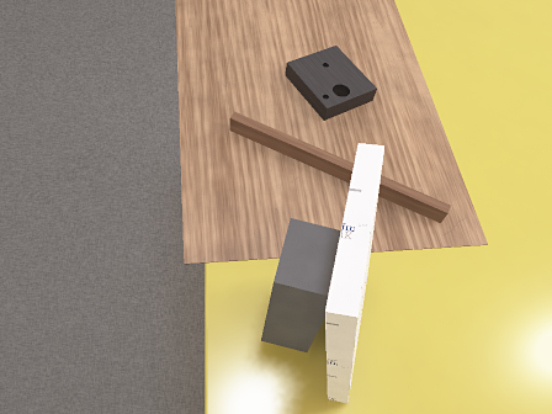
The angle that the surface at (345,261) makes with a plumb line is 79°.
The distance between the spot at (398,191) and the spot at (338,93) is 0.178 meters.
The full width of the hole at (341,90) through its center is 0.023 meters.
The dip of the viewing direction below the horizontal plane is 55°.
